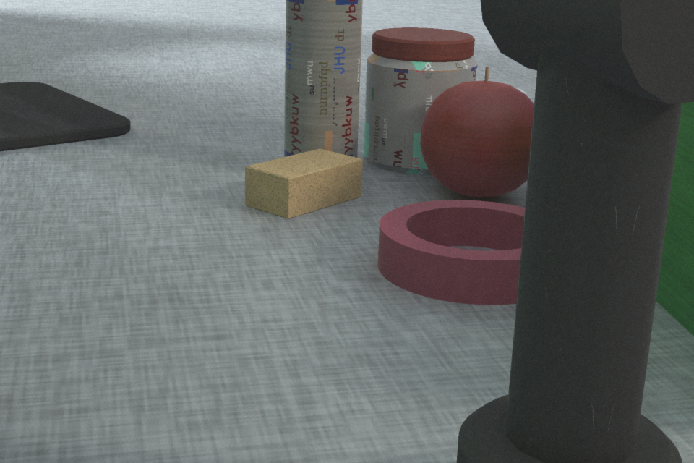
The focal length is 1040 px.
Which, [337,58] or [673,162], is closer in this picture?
[673,162]

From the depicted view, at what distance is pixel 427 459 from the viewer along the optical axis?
0.383 meters

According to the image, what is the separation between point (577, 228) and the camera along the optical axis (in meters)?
0.291

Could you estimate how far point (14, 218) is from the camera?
63.7 cm

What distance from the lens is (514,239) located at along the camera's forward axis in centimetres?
59.9

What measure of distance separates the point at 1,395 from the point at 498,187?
370 millimetres

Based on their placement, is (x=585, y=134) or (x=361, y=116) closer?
(x=585, y=134)

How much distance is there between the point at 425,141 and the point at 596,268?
408 mm

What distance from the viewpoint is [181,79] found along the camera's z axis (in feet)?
3.598

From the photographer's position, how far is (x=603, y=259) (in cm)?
29.2

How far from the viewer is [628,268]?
0.294m

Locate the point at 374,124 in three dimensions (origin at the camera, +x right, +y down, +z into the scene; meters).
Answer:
(0.020, -0.078, 0.763)

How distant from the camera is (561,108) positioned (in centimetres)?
28.6

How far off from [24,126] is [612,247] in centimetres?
63.3

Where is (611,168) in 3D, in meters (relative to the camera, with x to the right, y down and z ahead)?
(0.072, -0.017, 0.284)

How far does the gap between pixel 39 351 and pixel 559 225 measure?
0.262 metres

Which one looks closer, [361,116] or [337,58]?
[337,58]

